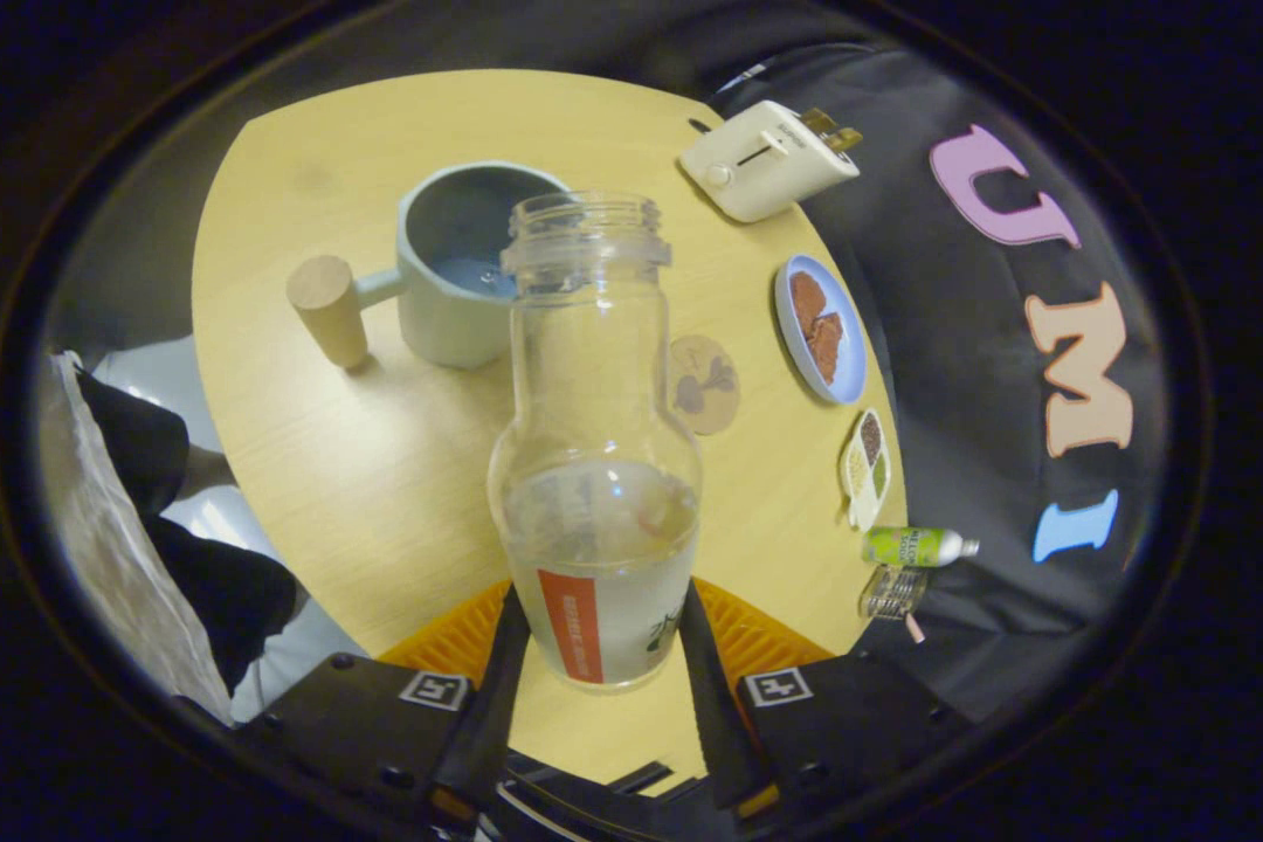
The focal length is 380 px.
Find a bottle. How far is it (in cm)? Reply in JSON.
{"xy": [593, 475], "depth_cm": 8.6}
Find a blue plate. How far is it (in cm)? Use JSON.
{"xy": [842, 393], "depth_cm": 38.8}
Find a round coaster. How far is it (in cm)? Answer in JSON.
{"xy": [702, 372], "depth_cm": 30.2}
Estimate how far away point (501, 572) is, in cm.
21.4
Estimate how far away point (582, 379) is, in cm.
8.3
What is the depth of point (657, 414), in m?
0.092
